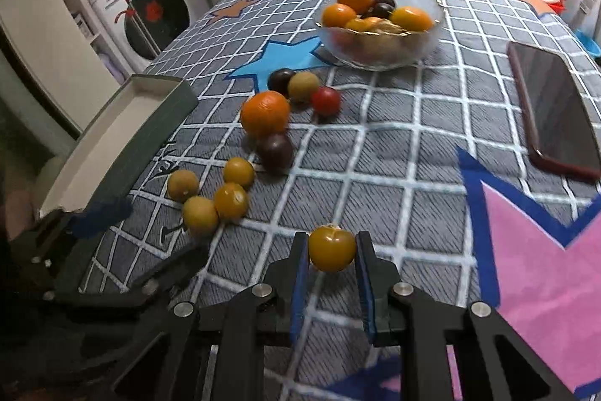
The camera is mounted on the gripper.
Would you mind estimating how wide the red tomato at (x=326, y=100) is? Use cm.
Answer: About 2.3 centimetres, judging by the image.
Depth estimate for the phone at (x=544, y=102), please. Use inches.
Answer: Roughly 6.1 inches from the viewpoint.
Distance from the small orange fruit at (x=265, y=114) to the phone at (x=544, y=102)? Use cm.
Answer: Close to 22.8 centimetres.
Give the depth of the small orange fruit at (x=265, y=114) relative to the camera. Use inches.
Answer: The small orange fruit at (x=265, y=114) sits about 7.1 inches away.
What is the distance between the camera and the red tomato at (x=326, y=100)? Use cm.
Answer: Estimated at 18.9 centimetres.
